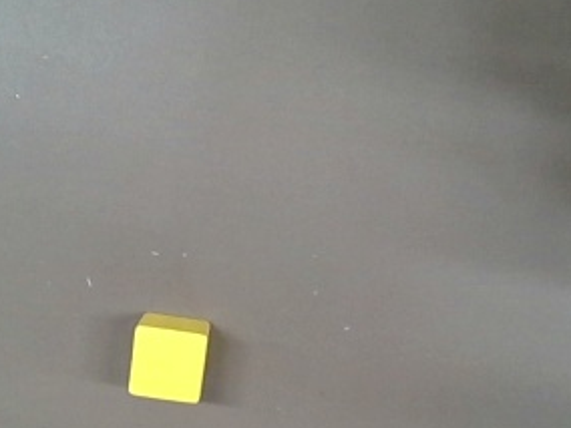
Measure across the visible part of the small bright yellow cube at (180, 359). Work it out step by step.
Real size: about 5.3 cm
Opposite edges: (132, 353), (208, 363)
Size in pixels = sqrt((208 - 132)^2 + (363 - 353)^2) = 77 px
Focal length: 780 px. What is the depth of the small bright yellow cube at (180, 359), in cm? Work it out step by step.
Depth = focal length * real size / size in pixels = 780 * 5.3 / 77 = 53.7 cm
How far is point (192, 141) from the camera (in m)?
0.553
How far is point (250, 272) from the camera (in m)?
0.567
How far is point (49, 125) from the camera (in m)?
0.556
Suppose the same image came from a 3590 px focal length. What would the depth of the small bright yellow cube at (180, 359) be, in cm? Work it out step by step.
Depth = focal length * real size / size in pixels = 3590 * 5.3 / 77 = 247.1 cm
